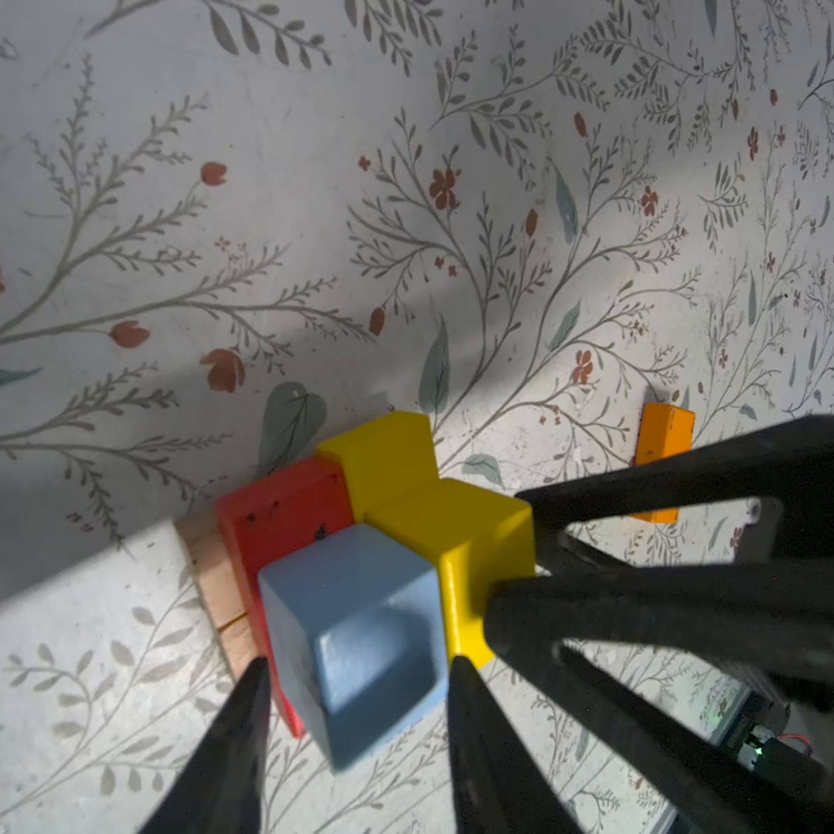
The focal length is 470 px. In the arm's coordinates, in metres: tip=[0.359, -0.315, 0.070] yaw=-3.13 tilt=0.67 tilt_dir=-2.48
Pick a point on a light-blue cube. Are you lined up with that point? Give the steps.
Light-blue cube: pixel (361, 620)
Going straight down, the gripper lands at: (354, 688)
Offset right in the image: about -0.002 m
Offset up in the image: about 0.016 m
Image right, in the arm's axes = (cos(yaw), sin(yaw)) = (cos(-3.13), sin(-3.13)) = (-1.000, -0.012)
Image up, in the arm's axes = (-sin(yaw), cos(yaw)) = (0.012, -1.000)
Move = offset right * image right + offset up * image up = -0.002 * (-1.000, -0.012) + 0.016 * (0.012, -1.000) = (0.002, -0.016) m
Target = tip + move = (0.359, -0.315) + (0.002, -0.016) = (0.361, -0.331) m
Length of the move = sqrt(0.002^2 + (-0.016)^2) = 0.016 m
Lined up (within 0.02 m)? 0.016 < 0.02, so yes
